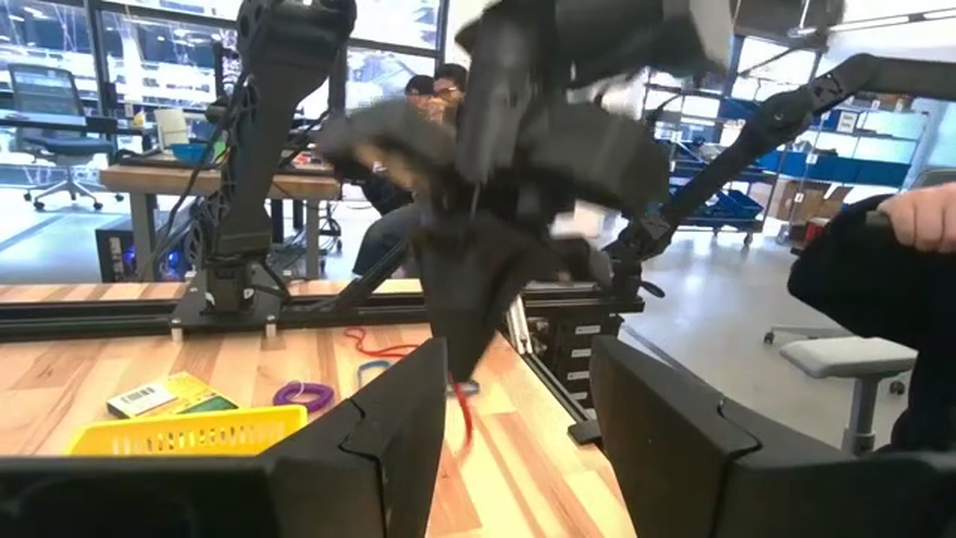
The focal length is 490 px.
Where is the yellow basket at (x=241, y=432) left-right relative to the gripper fingers, and how far?
Options: 20.1 cm right | 20.1 cm left
20.1 cm left
How much approach distance remains between the fingertips and the yellow basket?
Options: 21.7 cm | 49.8 cm | 32.8 cm | 75.4 cm
21.7 cm
